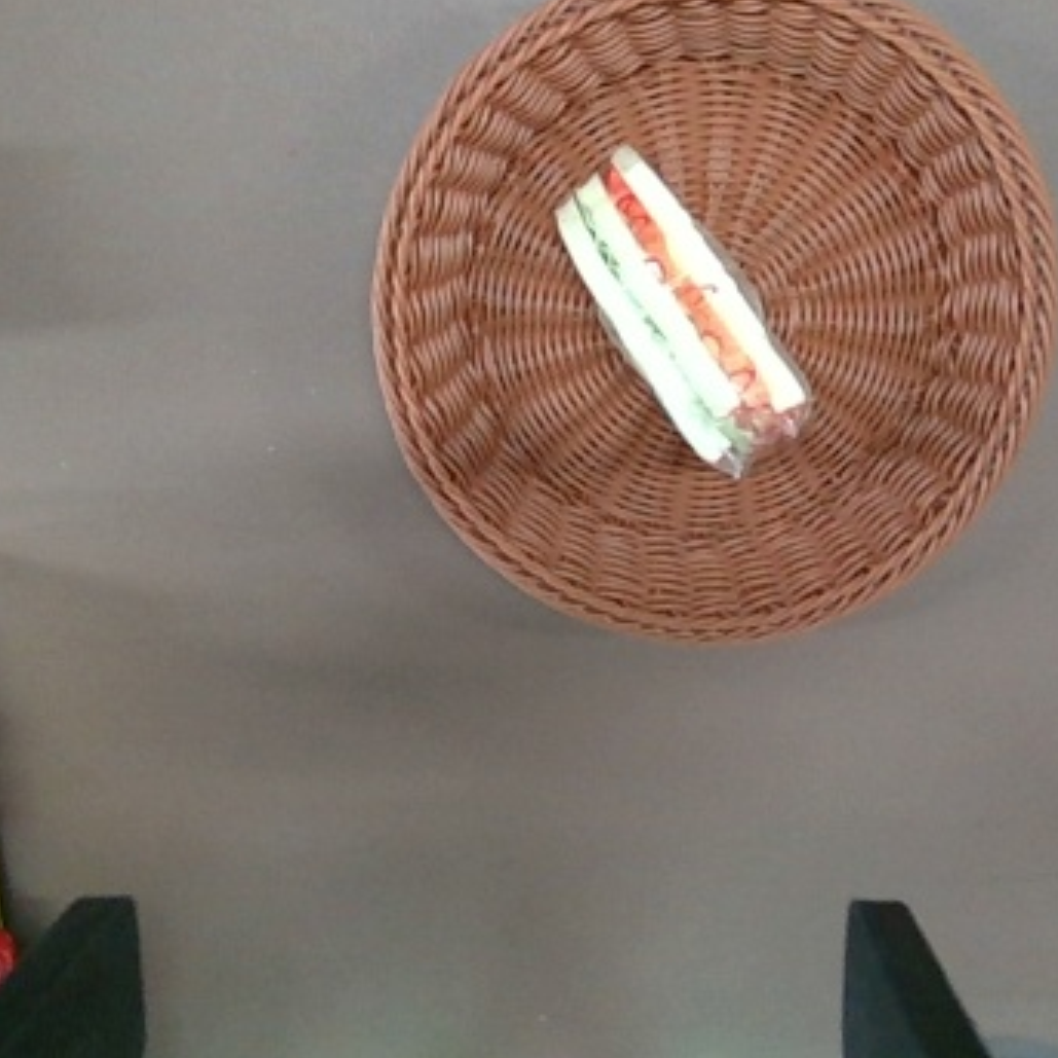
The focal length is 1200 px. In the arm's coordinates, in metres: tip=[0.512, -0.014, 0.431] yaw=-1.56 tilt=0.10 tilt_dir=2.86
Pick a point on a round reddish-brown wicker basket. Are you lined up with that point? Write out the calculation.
Round reddish-brown wicker basket: at (495, 461)
Going straight down, the gripper lands at: (585, 414)
Gap right in the picture ≈ -0.042 m
Gap up in the picture ≈ -0.020 m
Picture right, in the arm's axes = (cos(yaw), sin(yaw)) = (cos(-1.56), sin(-1.56)) = (0.011, -1.000)
Picture up, in the arm's axes = (-sin(yaw), cos(yaw)) = (1.000, 0.011)
Move = gap right × picture right + gap up × picture up = -0.042 × (0.011, -1.000) + (-0.020) × (1.000, 0.011) = (-0.020, 0.042) m
New position = tip + move = (0.512, -0.014) + (-0.020, 0.042) = (0.492, 0.028) m
Length of the move = √((-0.020)² + 0.042²) = 0.047 m
Lined up (within 0.02 m)? 0.047 ≥ 0.02, so no
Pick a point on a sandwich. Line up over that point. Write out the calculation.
Sandwich: at (677, 313)
Going straight down, the gripper lands at: (585, 414)
Gap right in the picture ≈ 0.039 m
Gap up in the picture ≈ 0.055 m
Picture right, in the arm's axes = (cos(yaw), sin(yaw)) = (cos(-1.56), sin(-1.56)) = (0.011, -1.000)
Picture up, in the arm's axes = (-sin(yaw), cos(yaw)) = (1.000, 0.011)
Move = gap right × picture right + gap up × picture up = 0.039 × (0.011, -1.000) + 0.055 × (1.000, 0.011) = (0.055, -0.038) m
New position = tip + move = (0.512, -0.014) + (0.055, -0.038) = (0.567, -0.052) m
Length of the move = √(0.055² + (-0.038)²) = 0.067 m
Already lined up (within 0.02 m)? 0.067 ≥ 0.02, so no
